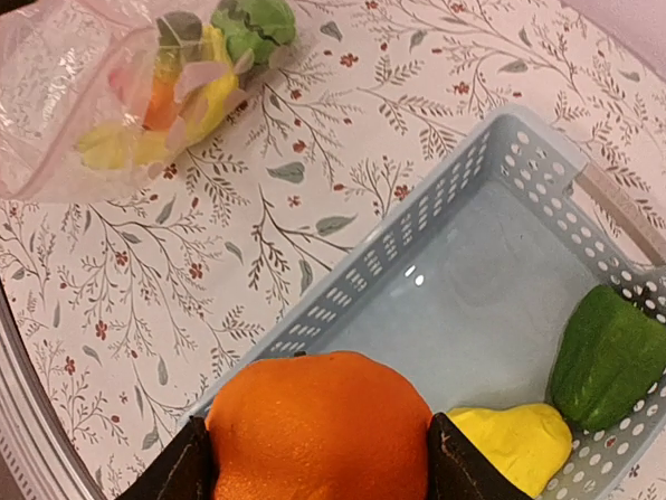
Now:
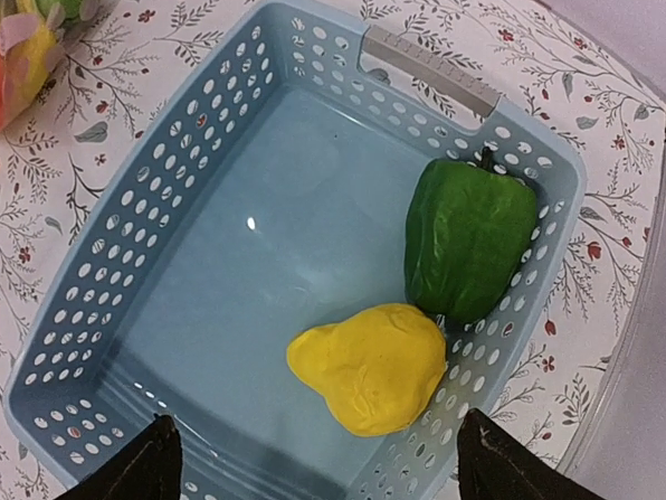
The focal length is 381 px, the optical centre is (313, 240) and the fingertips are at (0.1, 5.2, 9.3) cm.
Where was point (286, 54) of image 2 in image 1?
[498, 153]
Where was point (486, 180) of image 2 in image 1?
[643, 325]
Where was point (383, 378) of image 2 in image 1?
[525, 469]
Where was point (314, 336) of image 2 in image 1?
[472, 418]
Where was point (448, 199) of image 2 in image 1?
[610, 334]
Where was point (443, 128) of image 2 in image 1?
[616, 259]
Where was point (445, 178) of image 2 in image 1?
[612, 314]
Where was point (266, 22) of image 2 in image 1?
[493, 128]
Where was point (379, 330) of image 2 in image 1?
[531, 430]
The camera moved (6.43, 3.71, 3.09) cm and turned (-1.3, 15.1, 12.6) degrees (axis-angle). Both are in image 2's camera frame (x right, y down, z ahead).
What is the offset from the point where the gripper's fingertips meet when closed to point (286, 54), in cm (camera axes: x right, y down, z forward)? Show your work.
Same point in image 1: (498, 153)
Lens distortion: too large to triangulate
Estimated depth ≈ 23.0 cm
Right of the camera ≈ -1.7 cm
Down from the camera ≈ -12.2 cm
From the fingertips = (right, down, depth) − fingertips = (-1.7, -12.2, 23.0) − (0.1, 5.2, 9.3) = (-1.8, -17.4, 13.7) cm
Is that point where the fingertips would close? no
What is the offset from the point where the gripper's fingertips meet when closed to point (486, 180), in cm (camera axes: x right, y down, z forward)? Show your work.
Same point in image 1: (643, 325)
Lens distortion: too large to triangulate
Estimated depth ≈ 18.0 cm
Right of the camera ≈ 8.9 cm
Down from the camera ≈ -3.0 cm
From the fingertips = (right, down, depth) − fingertips = (8.9, -3.0, 18.0) − (0.1, 5.2, 9.3) = (8.8, -8.2, 8.7) cm
Is that point where the fingertips would close? no
